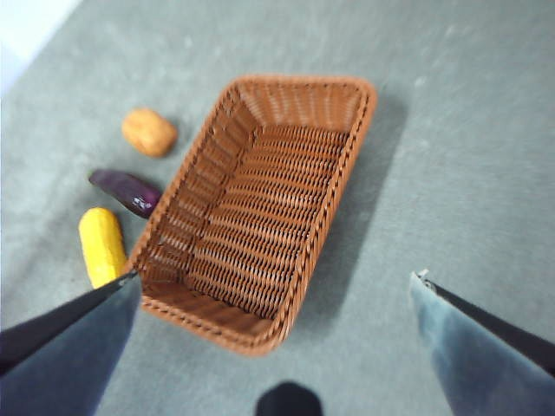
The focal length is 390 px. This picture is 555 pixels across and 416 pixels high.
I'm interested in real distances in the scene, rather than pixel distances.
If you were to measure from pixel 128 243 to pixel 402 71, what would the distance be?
40.1cm

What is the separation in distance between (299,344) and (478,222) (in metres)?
0.199

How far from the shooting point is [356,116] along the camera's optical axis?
1.378 ft

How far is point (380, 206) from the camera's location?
1.308ft

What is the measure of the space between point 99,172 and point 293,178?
0.934 ft

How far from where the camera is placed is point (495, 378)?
0.296ft

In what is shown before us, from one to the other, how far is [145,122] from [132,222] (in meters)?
0.133

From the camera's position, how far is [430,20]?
1.620ft

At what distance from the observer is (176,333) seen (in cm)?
41.7

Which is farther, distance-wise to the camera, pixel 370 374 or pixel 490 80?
pixel 490 80

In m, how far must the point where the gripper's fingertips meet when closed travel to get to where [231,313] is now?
0.250

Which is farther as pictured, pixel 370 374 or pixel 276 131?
pixel 276 131

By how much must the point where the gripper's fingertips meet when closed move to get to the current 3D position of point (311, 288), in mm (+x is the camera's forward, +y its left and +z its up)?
(251, -27, -54)

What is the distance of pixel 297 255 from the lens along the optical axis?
1.286ft

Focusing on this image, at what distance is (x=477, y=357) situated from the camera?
0.316 feet

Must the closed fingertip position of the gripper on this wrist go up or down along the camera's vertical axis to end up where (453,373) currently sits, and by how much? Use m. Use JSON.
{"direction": "down", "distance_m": 0.020}

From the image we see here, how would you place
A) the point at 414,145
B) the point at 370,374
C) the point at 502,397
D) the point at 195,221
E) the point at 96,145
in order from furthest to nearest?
the point at 96,145 → the point at 195,221 → the point at 414,145 → the point at 370,374 → the point at 502,397

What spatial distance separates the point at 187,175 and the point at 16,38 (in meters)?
0.658

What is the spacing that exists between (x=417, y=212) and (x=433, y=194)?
24mm

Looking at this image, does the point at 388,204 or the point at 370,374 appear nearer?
the point at 370,374

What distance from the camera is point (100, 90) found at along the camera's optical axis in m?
0.687

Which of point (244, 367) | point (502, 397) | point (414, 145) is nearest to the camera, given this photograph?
point (502, 397)

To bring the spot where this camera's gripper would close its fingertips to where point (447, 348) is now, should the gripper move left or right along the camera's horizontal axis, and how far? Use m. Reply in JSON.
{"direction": "right", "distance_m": 0.045}

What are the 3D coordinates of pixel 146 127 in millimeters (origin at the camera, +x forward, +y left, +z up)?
(515, 182, 104)

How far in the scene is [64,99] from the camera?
0.714m

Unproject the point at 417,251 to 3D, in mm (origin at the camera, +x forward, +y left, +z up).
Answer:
(365, -124, -42)

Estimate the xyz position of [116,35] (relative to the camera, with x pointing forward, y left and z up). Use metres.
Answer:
(0.758, 0.324, 0.330)
